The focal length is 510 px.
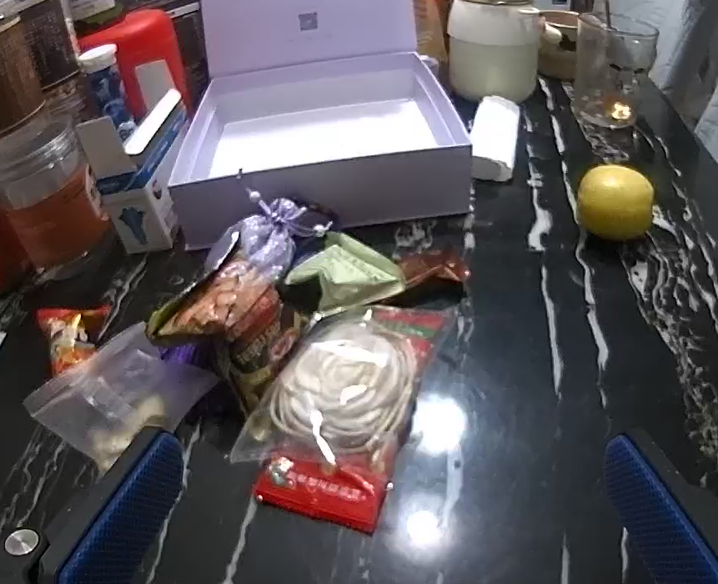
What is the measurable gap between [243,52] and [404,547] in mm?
479

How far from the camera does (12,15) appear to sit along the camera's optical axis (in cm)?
27.1

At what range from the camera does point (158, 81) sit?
15.68 inches

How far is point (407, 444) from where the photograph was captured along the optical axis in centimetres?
25.0

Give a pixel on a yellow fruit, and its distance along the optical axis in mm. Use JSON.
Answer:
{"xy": [614, 203], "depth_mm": 312}

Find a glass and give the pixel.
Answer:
(614, 67)

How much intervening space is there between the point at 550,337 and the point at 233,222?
0.233 meters

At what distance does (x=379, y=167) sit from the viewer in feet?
1.145

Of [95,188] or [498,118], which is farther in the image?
[498,118]

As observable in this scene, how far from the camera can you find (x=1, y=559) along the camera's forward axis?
0.060m

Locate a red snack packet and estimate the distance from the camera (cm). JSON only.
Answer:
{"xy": [70, 332], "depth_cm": 28.0}

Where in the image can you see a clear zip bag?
(112, 393)

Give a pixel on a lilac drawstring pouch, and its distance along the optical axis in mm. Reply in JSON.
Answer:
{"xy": [271, 230], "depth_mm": 331}

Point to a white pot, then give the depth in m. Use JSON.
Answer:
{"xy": [492, 36], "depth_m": 0.446}

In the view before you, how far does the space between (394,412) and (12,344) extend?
29.4 cm

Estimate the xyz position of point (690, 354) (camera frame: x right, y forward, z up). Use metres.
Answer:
(0.201, 0.264, -0.039)

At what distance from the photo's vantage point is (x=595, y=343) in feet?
0.920

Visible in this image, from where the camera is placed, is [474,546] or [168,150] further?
[168,150]

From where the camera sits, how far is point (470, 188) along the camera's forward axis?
36.7 cm

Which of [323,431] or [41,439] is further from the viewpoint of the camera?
[41,439]

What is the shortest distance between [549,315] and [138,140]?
1.007 feet

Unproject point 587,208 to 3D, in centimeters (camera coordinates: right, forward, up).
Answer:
(15.8, 32.8, 5.7)

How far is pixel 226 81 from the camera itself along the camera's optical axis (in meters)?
0.497
